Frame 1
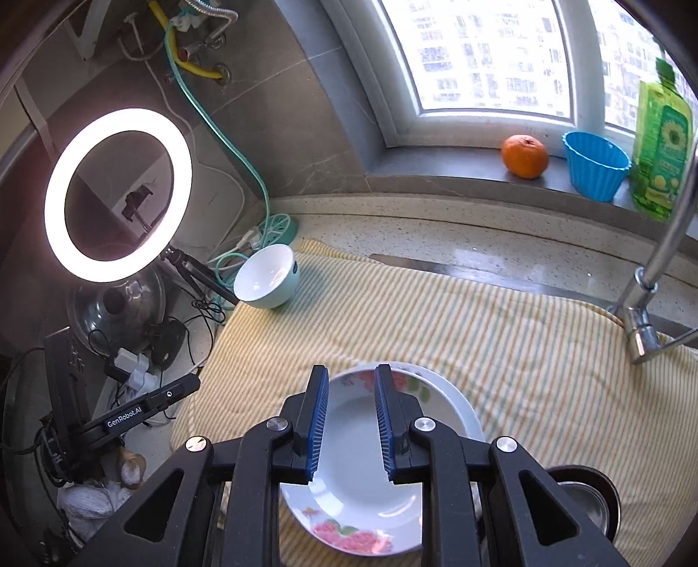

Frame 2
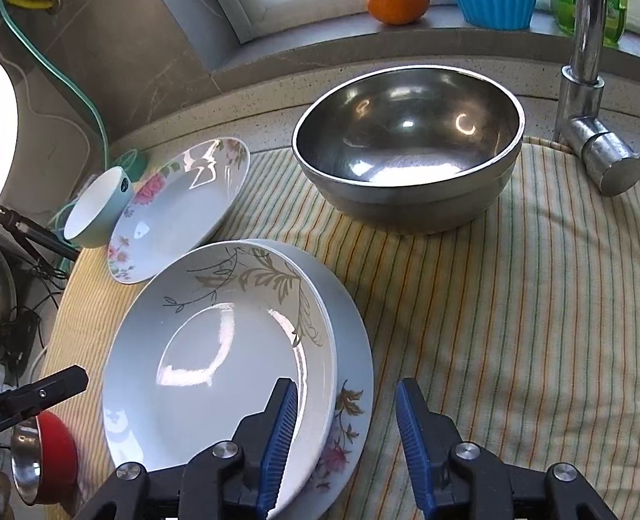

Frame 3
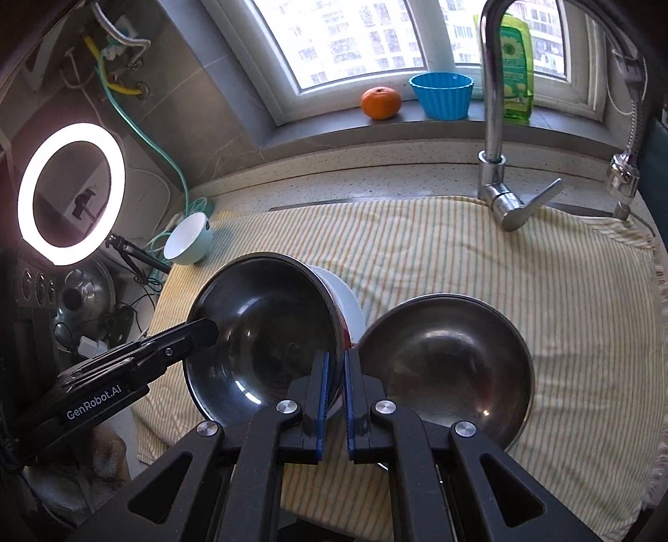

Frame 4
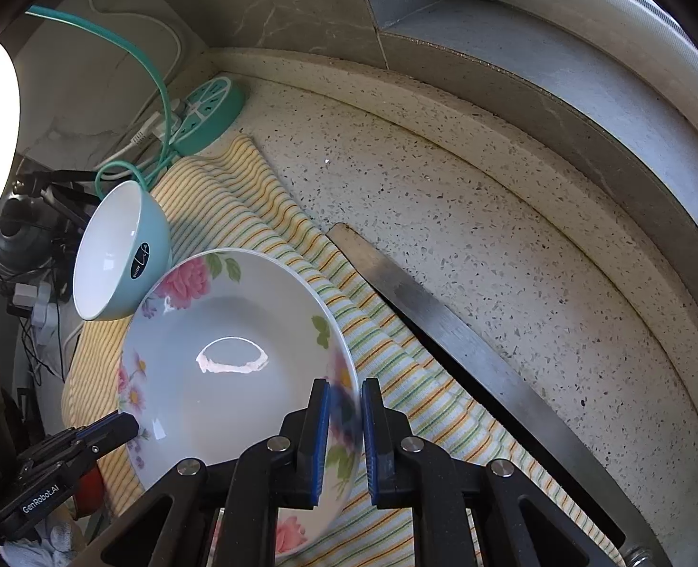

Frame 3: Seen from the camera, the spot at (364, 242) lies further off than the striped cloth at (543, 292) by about 11.5 cm.
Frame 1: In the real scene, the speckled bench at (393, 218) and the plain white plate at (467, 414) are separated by 38.3 cm, point to point.
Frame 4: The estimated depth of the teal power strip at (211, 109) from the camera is 26.6 cm.
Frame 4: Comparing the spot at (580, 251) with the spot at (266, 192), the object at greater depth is the spot at (266, 192).
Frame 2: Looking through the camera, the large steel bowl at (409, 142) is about 22.7 cm away.
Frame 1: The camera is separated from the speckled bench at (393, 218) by 48.7 cm.
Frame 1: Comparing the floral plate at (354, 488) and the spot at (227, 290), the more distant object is the spot at (227, 290).
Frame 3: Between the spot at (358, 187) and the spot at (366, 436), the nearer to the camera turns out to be the spot at (366, 436).
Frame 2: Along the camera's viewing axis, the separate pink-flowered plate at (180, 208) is 33.9 cm out.
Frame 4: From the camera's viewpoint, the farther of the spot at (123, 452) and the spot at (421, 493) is the spot at (123, 452).
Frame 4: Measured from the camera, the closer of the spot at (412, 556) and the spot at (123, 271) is the spot at (412, 556).
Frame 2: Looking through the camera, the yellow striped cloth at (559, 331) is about 15.2 cm away.
